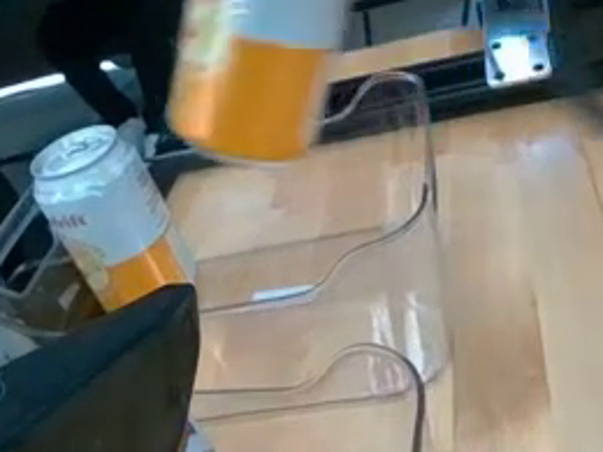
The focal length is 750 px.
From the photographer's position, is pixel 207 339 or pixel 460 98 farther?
pixel 460 98

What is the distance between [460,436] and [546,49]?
1.170 ft

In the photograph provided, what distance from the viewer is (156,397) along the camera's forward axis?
0.309 feet

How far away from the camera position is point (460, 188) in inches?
20.54

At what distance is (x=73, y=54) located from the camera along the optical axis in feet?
8.027

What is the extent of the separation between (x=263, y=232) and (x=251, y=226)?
0.056 ft

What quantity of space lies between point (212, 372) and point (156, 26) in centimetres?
201.1

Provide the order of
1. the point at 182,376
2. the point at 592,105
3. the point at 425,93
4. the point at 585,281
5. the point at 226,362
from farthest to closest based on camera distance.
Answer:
1. the point at 425,93
2. the point at 592,105
3. the point at 226,362
4. the point at 585,281
5. the point at 182,376

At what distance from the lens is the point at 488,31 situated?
0.650 meters

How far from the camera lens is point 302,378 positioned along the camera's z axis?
1.397 feet

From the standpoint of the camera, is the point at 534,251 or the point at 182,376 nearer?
the point at 182,376

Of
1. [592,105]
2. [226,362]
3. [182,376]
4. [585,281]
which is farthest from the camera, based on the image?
[592,105]

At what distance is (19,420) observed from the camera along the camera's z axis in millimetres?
70

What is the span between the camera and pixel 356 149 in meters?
0.608

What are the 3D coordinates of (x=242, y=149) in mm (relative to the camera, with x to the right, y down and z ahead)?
(-22, -29, 282)

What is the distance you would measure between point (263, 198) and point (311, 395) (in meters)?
0.217

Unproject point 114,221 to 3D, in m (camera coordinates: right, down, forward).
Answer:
(-0.109, -0.003, 0.449)

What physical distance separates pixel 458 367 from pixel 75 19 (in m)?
2.236

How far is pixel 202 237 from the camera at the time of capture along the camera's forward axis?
1.896 ft

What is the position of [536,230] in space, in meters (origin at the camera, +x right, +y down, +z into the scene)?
(0.147, 0.003, 0.459)

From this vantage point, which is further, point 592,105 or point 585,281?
point 592,105

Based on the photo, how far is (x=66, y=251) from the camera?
0.479 meters

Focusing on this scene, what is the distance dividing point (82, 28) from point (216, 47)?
2.282 metres
